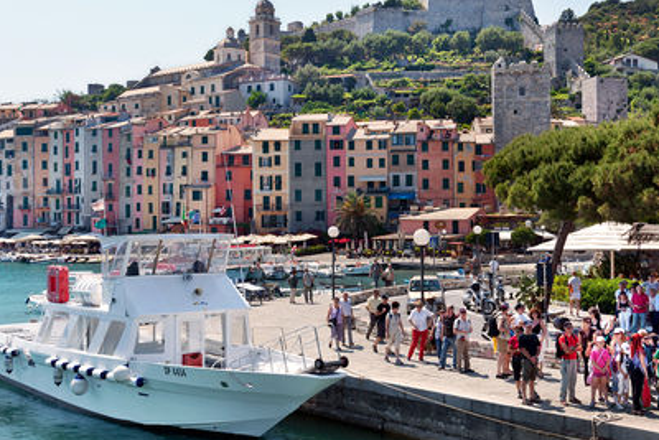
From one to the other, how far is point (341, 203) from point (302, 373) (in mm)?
61036

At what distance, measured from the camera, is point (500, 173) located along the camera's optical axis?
2872 centimetres

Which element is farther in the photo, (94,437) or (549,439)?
(94,437)

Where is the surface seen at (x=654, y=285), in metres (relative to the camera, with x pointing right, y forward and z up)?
(7.48, 20.32, -1.52)

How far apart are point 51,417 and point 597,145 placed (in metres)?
16.5

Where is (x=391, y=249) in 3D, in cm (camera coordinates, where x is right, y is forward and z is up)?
(507, 7205, -244)

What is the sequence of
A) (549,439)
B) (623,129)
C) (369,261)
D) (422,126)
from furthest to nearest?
1. (422,126)
2. (369,261)
3. (623,129)
4. (549,439)

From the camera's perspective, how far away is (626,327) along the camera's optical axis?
18.6 metres

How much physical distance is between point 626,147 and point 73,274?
15022 millimetres

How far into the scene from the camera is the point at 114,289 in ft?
59.7

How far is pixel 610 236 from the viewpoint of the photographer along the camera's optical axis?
2540cm

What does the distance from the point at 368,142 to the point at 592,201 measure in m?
55.2

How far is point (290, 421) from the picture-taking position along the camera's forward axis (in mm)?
18583

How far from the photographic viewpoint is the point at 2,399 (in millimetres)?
21820

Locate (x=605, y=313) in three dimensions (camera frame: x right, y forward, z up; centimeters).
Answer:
(744, 2377, -254)

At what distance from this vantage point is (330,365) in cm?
1592

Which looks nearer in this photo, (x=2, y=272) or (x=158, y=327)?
(x=158, y=327)

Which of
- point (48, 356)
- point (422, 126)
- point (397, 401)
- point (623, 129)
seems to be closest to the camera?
point (397, 401)

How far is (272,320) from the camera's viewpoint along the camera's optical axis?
26727 mm

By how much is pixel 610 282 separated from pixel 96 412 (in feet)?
46.2

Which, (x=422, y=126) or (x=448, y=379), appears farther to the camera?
(x=422, y=126)

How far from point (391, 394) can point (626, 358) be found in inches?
179

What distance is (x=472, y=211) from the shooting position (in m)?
66.3
